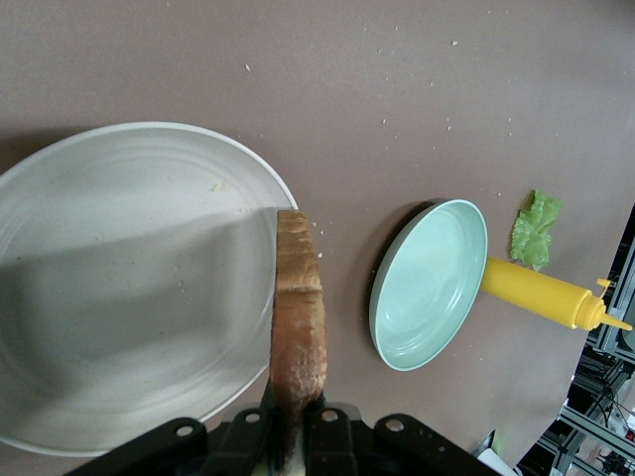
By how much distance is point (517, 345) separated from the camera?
0.76m

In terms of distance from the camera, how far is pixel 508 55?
17.02 inches

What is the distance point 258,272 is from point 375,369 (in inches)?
9.38

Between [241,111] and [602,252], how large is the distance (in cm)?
112.3

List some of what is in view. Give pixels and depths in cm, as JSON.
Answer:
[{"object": "beige plate", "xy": [120, 288], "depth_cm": 21.5}]

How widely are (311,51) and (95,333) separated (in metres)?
0.23

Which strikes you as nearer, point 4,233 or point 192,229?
point 4,233

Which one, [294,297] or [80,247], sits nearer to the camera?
[294,297]

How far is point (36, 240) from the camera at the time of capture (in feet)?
0.60

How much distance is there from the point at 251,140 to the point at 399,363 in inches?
11.86

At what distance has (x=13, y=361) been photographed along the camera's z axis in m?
0.19

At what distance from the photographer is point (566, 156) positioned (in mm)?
637

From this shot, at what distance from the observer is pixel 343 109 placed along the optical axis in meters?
0.30

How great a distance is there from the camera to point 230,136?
0.25 m

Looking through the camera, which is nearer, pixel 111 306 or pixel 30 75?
pixel 30 75

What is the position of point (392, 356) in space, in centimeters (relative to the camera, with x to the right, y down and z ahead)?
(7.9, 12.7, 42.4)

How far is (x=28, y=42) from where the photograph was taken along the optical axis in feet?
0.56

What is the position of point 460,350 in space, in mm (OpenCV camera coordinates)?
(214, 167, 587)
